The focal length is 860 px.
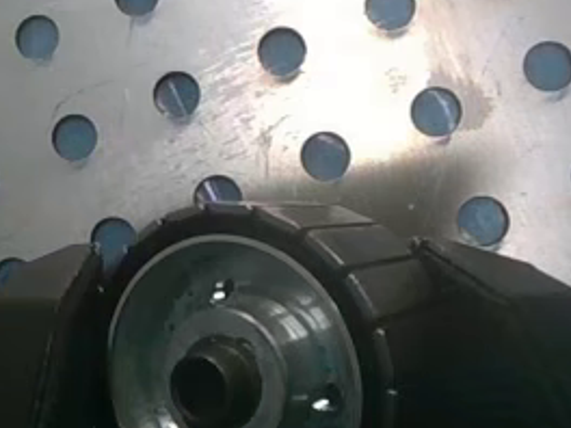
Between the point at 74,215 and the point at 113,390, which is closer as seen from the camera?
the point at 113,390

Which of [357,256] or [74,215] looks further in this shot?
[74,215]

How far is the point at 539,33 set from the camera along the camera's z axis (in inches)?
4.68

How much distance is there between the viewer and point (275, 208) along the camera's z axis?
106 millimetres

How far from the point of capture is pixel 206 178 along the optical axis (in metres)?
0.12

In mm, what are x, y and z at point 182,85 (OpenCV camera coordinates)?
(-15, -18, 120)

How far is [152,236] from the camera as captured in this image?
101 mm

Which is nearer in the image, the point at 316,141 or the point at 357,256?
the point at 357,256

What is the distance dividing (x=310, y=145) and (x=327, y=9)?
0.77 inches

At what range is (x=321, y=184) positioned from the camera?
0.385 ft

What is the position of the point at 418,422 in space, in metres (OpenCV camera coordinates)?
(0.015, 0.024, 0.101)

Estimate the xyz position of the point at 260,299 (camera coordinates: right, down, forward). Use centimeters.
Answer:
(-0.3, 1.0, 9.6)

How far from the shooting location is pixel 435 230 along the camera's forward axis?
116 millimetres

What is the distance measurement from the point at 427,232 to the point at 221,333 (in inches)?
1.43

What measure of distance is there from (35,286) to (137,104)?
4.0cm

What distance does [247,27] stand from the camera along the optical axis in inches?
4.75

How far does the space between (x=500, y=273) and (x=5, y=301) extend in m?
0.05

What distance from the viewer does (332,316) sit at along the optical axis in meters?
0.09

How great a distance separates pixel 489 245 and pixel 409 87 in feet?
0.08

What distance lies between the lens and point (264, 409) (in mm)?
90

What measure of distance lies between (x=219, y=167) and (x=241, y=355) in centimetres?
3.5
